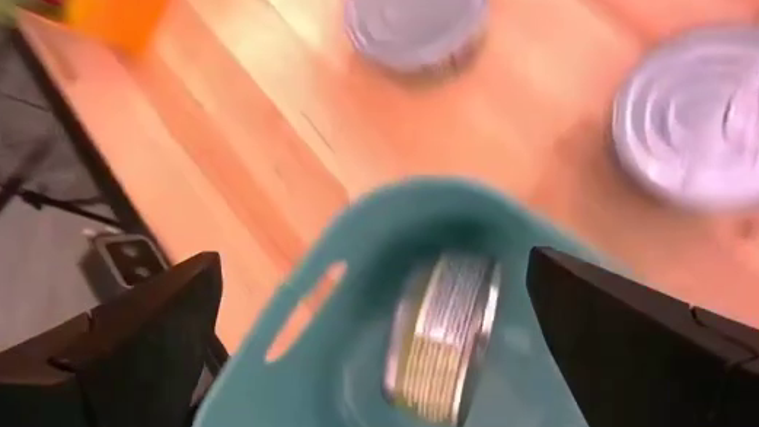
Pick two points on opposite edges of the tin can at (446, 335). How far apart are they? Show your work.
Real span ~ 4.1 cm
Edge pixels: (394, 321), (485, 347)
Span in the image = sqrt((485 - 394)**2 + (347 - 321)**2) = 95 px
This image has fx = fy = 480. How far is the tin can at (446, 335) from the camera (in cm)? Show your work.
Depth = focal length * real span / span in the image = 480 * 4.1 / 95 = 20.7 cm
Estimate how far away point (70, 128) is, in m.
0.411
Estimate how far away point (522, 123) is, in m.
0.272
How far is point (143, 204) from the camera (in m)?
0.371
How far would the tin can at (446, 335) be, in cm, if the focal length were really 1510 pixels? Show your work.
Depth = focal length * real span / span in the image = 1510 * 4.1 / 95 = 65.2 cm
